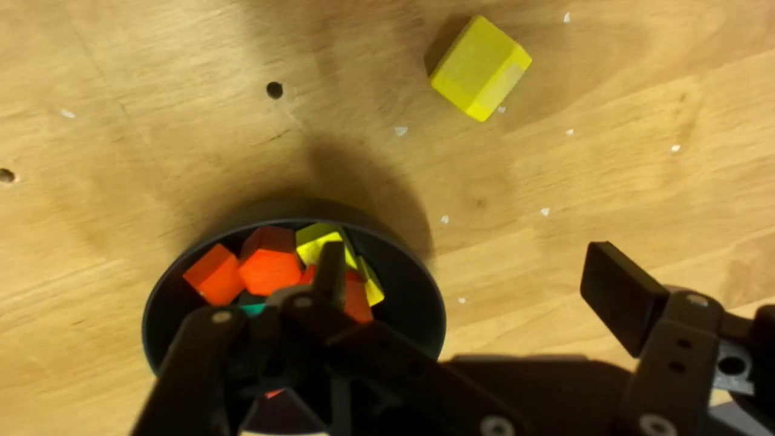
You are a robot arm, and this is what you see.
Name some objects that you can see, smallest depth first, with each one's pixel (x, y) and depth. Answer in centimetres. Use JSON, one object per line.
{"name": "yellow wooden block", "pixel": [484, 63], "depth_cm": 22.5}
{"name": "orange wooden block", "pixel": [216, 277], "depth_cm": 26.7}
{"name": "orange wooden block", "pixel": [268, 262], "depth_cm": 27.3}
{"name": "black bowl", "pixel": [412, 305], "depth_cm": 28.9}
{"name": "yellow wooden block", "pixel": [375, 295], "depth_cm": 30.3}

